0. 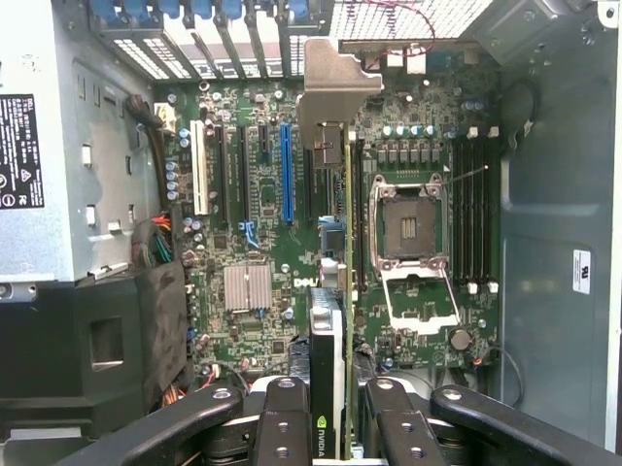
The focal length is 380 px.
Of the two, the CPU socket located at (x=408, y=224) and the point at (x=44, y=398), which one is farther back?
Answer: CPU socket located at (x=408, y=224)
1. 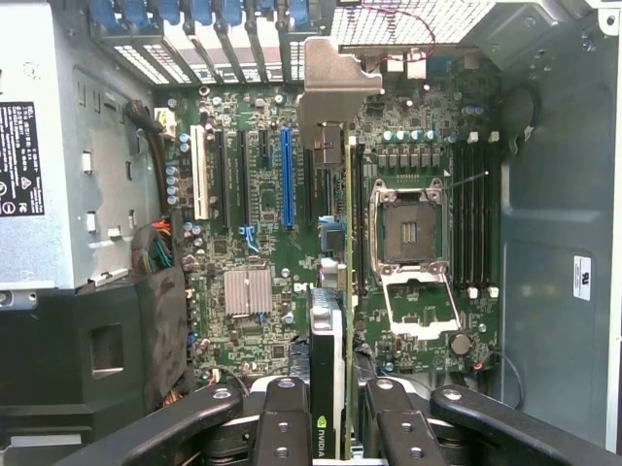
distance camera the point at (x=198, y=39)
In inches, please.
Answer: 10.2
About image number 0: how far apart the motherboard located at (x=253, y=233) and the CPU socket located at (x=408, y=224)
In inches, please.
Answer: 5.9
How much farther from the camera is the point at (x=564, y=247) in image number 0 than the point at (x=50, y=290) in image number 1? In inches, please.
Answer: 2.6
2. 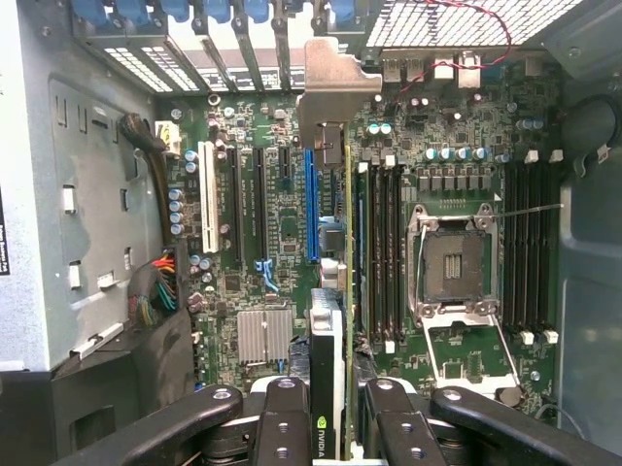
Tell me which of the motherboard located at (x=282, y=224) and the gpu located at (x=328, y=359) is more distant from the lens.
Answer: motherboard
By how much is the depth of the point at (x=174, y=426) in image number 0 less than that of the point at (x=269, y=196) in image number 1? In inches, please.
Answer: 11.2
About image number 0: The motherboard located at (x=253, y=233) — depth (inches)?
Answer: 14.5
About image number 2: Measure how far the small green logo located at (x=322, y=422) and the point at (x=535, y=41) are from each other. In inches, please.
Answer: 11.1
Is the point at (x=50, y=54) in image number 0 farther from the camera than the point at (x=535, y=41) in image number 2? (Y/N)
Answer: N
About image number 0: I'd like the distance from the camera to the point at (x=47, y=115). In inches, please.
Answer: 8.5
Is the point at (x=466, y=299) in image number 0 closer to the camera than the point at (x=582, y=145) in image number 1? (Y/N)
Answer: N
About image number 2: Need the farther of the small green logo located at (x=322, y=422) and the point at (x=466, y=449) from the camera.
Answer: small green logo located at (x=322, y=422)
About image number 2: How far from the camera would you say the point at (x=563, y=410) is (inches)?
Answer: 12.7
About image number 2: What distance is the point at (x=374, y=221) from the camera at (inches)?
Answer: 12.2
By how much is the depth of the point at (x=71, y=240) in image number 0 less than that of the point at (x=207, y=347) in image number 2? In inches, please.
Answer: 3.7
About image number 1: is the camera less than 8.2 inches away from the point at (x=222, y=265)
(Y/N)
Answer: N
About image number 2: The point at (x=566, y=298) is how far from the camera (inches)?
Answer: 12.4
